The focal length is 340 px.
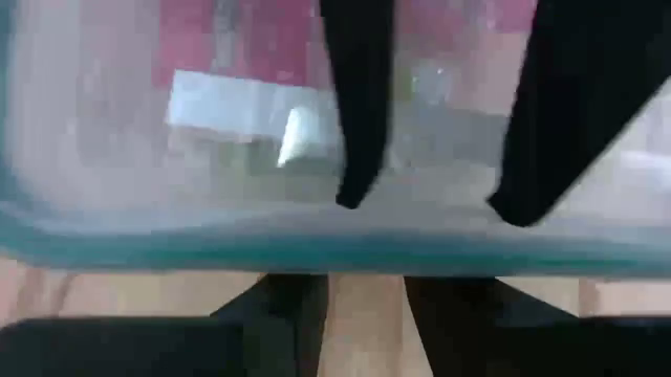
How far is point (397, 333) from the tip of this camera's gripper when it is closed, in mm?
63

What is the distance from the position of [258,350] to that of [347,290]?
0.120 meters

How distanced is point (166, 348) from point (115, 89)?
0.440ft

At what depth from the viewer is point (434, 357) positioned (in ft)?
0.267

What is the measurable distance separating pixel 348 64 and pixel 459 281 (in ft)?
0.184

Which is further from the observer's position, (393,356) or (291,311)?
(393,356)

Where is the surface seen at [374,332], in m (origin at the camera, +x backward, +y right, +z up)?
(-0.150, 0.016, -0.062)

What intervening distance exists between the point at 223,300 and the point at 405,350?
0.083 metres

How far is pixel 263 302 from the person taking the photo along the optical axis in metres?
0.062

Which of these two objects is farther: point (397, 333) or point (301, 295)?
point (397, 333)

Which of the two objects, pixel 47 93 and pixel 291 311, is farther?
pixel 47 93

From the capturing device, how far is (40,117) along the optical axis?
0.464ft

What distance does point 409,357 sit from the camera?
0.486 feet

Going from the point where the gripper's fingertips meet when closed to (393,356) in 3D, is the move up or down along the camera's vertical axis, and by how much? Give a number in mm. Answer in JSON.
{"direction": "down", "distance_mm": 53}

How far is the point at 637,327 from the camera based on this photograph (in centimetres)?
3.5

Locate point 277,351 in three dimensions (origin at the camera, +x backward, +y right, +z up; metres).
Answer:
(-0.046, -0.008, -0.022)

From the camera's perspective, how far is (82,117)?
0.138 m

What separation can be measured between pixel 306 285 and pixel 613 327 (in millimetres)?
50

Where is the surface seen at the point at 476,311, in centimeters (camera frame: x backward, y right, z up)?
(-6.2, 2.5, -2.2)

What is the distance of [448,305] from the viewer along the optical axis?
0.240ft

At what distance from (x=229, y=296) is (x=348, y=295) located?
0.174ft

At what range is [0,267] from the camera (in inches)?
5.73

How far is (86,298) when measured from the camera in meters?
0.145

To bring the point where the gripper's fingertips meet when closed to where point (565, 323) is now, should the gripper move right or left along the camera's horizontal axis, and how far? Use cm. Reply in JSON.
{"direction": "right", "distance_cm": 1.9}

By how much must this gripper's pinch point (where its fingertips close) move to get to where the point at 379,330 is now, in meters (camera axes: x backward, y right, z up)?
(-0.041, 0.008, -0.043)
